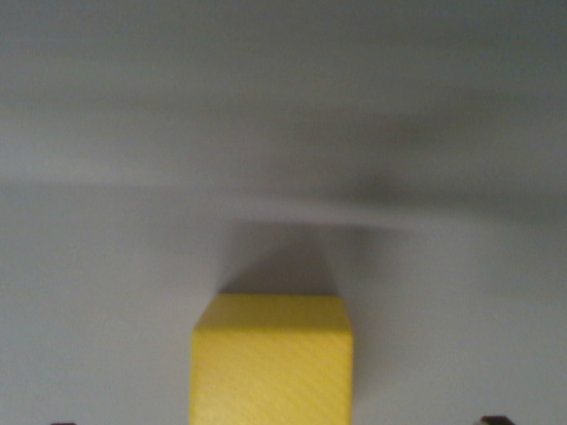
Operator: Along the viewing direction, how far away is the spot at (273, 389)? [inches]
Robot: 6.0 inches
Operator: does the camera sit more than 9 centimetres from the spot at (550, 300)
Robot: Yep
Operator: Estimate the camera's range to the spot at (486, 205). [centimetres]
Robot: 19.3 centimetres
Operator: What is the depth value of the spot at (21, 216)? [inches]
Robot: 7.7 inches
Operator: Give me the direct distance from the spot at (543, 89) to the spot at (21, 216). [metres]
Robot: 0.171 metres
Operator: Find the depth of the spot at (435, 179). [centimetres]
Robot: 19.2 centimetres
